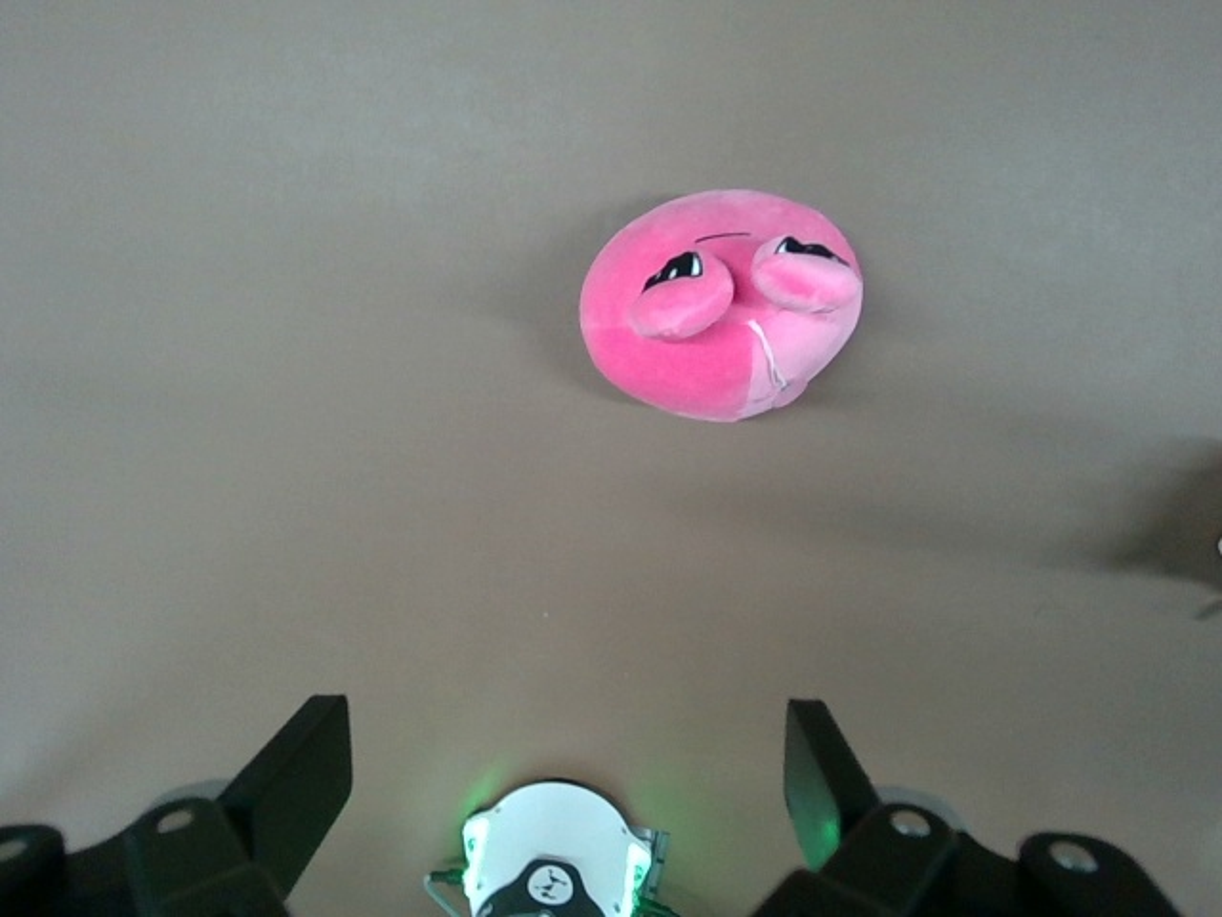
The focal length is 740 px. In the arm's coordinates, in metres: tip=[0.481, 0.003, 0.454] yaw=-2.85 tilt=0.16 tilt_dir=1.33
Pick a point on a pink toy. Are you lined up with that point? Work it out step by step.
Pink toy: pixel (722, 297)
Where the gripper would land: (649, 421)
Error right in the image: about 0.048 m
Error up in the image: about 0.096 m
Image right, in the arm's axes = (cos(yaw), sin(yaw)) = (cos(-2.85), sin(-2.85)) = (-0.958, -0.287)
Image up, in the arm's axes = (-sin(yaw), cos(yaw)) = (0.287, -0.958)
Move = error right * image right + error up * image up = 0.048 * (-0.958, -0.287) + 0.096 * (0.287, -0.958) = (-0.018, -0.106) m
Target = tip + move = (0.481, 0.003) + (-0.018, -0.106) = (0.463, -0.103) m
Distance to move = sqrt((-0.018)^2 + (-0.106)^2) = 0.108 m
Lined up (within 0.02 m)? 0.108 >= 0.02, so no
